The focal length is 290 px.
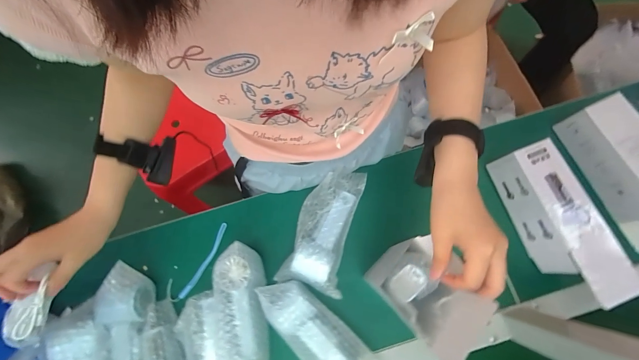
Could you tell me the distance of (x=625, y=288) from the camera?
0.403m

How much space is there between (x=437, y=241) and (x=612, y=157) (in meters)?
0.398

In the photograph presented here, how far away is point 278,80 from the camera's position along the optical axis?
22.2cm

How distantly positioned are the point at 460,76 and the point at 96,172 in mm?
460

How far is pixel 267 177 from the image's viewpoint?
47.4 centimetres

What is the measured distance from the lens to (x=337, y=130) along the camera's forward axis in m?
0.338

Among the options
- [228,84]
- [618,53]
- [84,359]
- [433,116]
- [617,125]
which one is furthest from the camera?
[618,53]

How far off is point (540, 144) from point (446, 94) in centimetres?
24.0

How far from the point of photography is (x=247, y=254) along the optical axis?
431 mm

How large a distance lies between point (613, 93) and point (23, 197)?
2.018m

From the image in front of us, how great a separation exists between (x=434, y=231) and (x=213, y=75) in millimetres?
251

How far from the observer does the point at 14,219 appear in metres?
1.221

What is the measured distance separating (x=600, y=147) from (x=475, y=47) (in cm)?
32.7

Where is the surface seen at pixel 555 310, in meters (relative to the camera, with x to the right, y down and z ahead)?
(0.369, 0.204, 0.455)

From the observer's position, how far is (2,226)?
1160 millimetres

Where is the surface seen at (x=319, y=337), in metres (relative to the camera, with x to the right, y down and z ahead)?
(0.000, 0.224, 0.415)

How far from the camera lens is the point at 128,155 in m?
0.370

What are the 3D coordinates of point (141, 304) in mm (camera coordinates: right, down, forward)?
(-271, 189, 443)

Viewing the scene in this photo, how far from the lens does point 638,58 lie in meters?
1.050

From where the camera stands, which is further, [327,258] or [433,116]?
[327,258]

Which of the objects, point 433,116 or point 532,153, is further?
point 532,153

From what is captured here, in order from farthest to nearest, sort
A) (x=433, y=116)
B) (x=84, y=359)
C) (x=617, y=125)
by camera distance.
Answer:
(x=617, y=125), (x=84, y=359), (x=433, y=116)

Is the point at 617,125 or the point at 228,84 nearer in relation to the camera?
the point at 228,84
